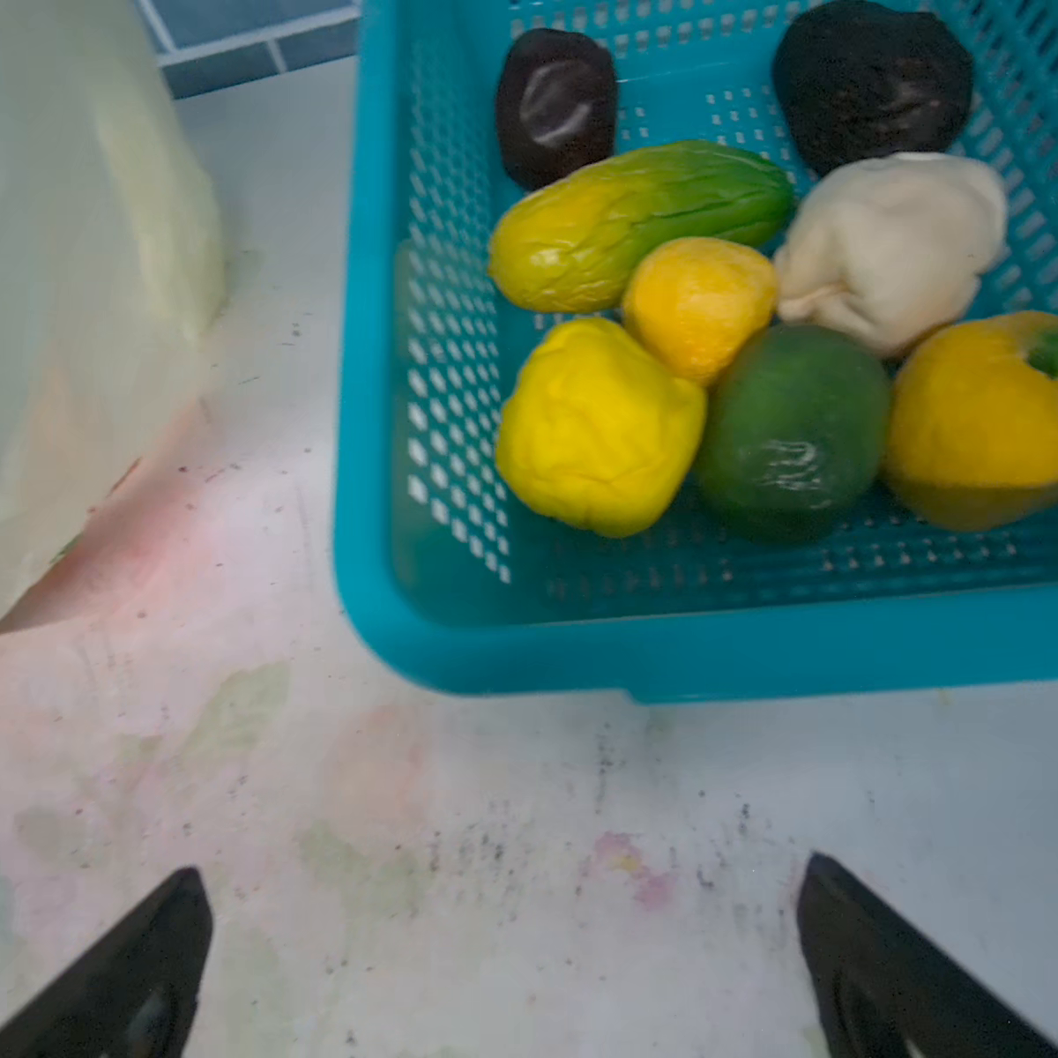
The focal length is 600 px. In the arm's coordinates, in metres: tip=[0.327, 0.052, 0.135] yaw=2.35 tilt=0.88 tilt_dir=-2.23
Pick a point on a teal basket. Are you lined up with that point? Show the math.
Teal basket: pixel (823, 642)
Where the gripper would land if it went straight down: (544, 856)
Offset right in the picture ≈ 0.063 m
Offset up in the picture ≈ 0.040 m
Picture right, in the arm's axes = (cos(yaw), sin(yaw)) = (cos(2.35), sin(2.35)) = (-0.703, 0.711)
Picture up, in the arm's axes = (-sin(yaw), cos(yaw)) = (-0.711, -0.703)
Move = offset right × picture right + offset up × picture up = 0.063 × (-0.703, 0.711) + 0.040 × (-0.711, -0.703) = (-0.073, 0.017) m
Target = tip + move = (0.327, 0.052) + (-0.073, 0.017) = (0.254, 0.069) m
Distance to move = √((-0.073)² + 0.017²) = 0.075 m
Lined up (within 0.02 m)? 0.075 ≥ 0.02, so no
